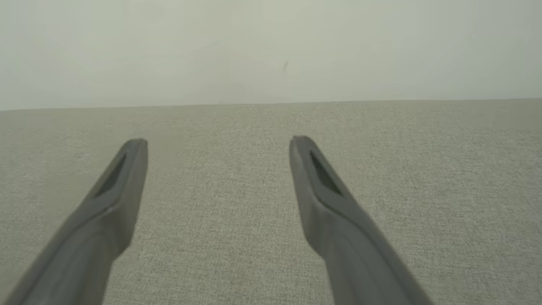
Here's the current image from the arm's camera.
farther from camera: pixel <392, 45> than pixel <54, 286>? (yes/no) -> yes
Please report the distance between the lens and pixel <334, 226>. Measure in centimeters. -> The depth is 8.2 centimeters.
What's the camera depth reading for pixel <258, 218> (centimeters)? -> It's about 26.7 centimeters away.
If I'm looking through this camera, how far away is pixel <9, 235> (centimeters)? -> It's roughly 27.0 centimeters from the lens.
